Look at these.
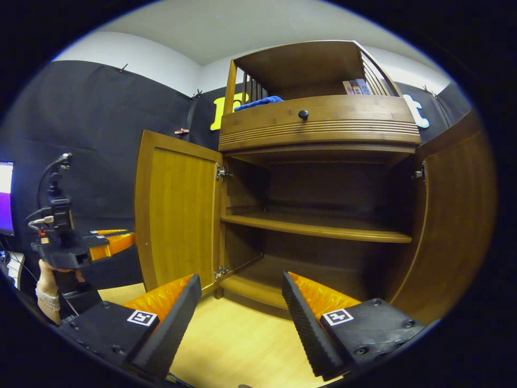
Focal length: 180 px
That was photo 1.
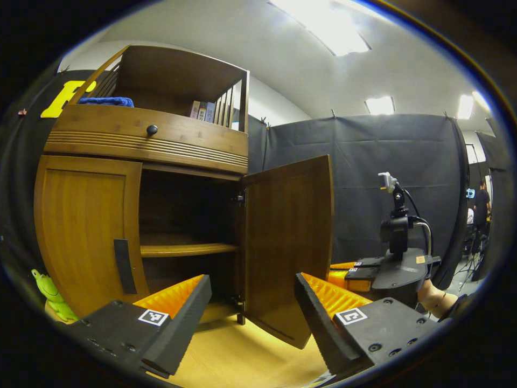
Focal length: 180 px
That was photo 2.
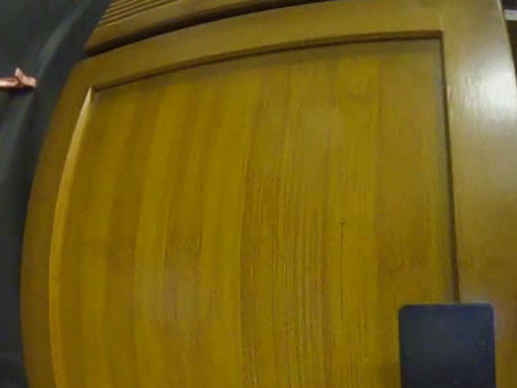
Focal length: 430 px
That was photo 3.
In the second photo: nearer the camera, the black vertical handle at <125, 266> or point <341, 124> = The black vertical handle at <125, 266>
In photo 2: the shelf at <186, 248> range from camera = 0.404 metres
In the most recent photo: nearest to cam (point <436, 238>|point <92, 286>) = Point <436, 238>
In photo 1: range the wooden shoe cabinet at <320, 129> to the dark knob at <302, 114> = 0.061 metres
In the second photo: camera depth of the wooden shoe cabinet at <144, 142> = 0.323 metres
